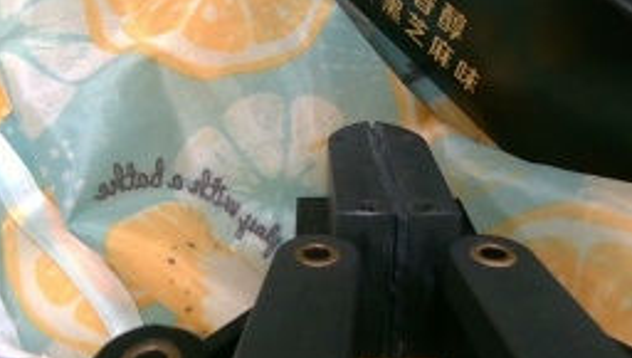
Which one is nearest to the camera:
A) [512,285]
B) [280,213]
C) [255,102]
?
[512,285]

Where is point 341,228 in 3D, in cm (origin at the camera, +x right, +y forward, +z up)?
(0.4, 8.0, -0.7)

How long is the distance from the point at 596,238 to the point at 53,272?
102 mm

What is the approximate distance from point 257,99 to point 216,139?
1.3 centimetres

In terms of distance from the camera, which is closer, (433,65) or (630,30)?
(630,30)

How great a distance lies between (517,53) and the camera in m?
0.11

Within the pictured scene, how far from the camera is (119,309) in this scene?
0.11m

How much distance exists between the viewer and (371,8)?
5.45 inches

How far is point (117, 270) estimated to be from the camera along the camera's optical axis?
109 mm

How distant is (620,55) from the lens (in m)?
0.09

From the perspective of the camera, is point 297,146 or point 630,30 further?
point 297,146

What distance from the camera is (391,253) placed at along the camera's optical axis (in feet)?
0.26

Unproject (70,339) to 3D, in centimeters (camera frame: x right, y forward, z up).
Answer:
(-4.7, 10.6, -3.0)

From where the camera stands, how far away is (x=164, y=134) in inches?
4.51

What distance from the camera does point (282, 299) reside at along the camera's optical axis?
6.4cm

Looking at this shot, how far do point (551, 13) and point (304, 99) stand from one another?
54mm

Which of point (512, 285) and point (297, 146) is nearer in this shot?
point (512, 285)

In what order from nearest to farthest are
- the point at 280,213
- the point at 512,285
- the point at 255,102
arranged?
the point at 512,285
the point at 280,213
the point at 255,102

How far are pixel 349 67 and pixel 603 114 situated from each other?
2.16 inches

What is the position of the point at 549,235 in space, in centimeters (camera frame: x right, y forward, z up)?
(3.9, 8.9, -0.9)

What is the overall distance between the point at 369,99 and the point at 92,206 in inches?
2.46

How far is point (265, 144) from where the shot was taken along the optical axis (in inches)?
4.65
